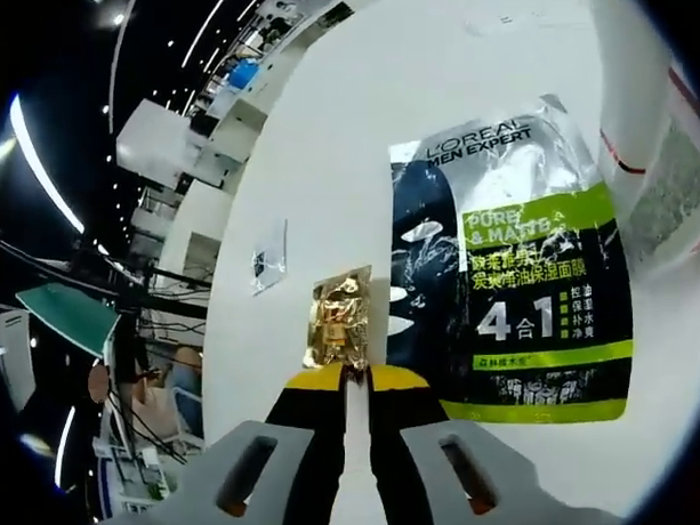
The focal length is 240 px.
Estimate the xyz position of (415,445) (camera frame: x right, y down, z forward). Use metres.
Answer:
(0.018, 0.053, 0.053)

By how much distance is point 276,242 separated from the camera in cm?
23.8

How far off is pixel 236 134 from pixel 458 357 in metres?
3.706

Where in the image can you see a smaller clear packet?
[268,256]

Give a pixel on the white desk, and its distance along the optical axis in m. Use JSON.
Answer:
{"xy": [445, 127], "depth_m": 0.132}

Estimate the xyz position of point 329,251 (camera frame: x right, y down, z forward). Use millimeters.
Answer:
(-15, -8, 177)

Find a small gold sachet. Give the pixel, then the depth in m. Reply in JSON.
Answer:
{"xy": [339, 321], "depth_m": 0.147}

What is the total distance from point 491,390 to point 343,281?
10.9 cm

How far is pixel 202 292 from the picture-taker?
1.526 meters

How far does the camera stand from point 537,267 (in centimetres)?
7.8

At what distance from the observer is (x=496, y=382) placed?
7.8 centimetres

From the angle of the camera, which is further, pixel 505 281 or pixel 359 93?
pixel 359 93

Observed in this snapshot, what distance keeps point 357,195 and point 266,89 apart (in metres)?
2.707

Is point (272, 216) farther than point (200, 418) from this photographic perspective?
No

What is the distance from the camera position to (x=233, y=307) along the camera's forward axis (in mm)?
278

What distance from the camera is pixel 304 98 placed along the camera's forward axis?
0.337 metres

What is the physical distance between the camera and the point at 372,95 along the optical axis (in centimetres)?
20.1

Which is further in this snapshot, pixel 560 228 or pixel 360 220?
pixel 360 220

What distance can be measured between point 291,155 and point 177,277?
137.0 cm

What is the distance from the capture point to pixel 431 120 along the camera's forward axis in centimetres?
14.2
